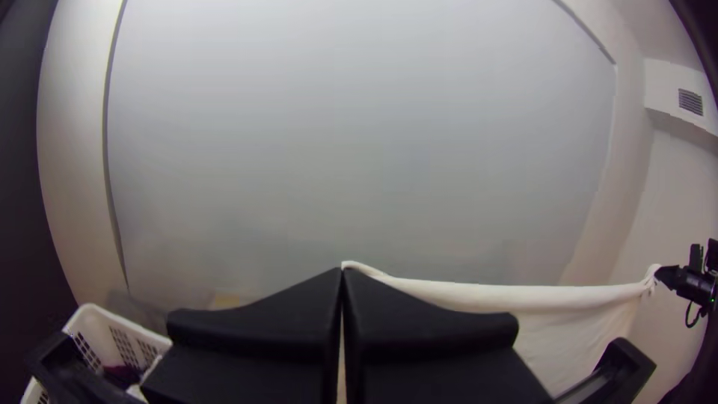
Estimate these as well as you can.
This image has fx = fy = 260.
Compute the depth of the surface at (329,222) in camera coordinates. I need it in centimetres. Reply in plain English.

Looking through the camera, the surface at (329,222) is about 63.9 cm away.

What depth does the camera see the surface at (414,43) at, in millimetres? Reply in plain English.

Relative to the camera, the surface at (414,43) sits at a depth of 500 mm.

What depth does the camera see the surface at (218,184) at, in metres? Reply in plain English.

The surface at (218,184) has a depth from the camera of 0.583 m.

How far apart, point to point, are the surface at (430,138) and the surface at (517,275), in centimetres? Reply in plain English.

From the surface at (430,138) to the surface at (517,275) it is 60.0 cm.

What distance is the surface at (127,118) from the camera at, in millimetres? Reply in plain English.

From the viewpoint of this photo, the surface at (127,118) is 506 mm away.

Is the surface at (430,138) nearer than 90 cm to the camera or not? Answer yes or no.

yes

